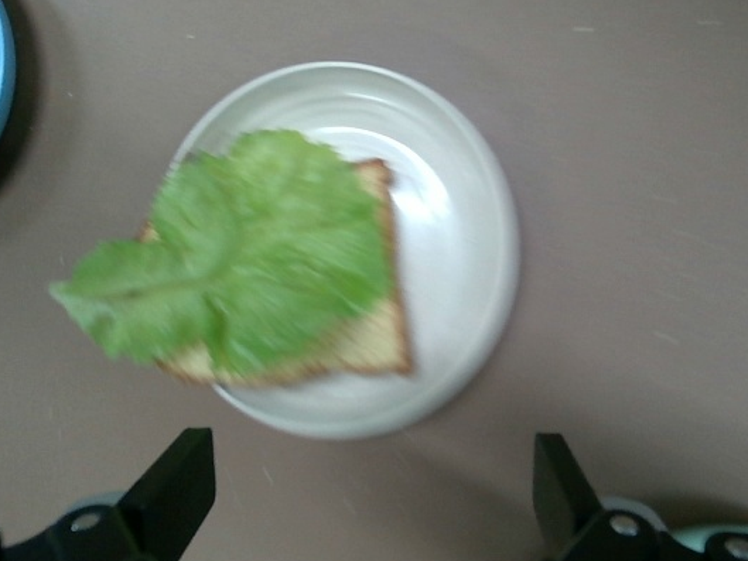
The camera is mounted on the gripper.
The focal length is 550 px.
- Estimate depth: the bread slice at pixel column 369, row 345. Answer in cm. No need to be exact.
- 29 centimetres
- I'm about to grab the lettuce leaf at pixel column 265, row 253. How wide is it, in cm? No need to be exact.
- 15 centimetres
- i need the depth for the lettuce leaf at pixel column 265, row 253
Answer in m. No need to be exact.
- 0.27 metres
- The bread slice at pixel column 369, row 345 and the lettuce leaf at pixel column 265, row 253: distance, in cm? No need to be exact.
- 7 centimetres
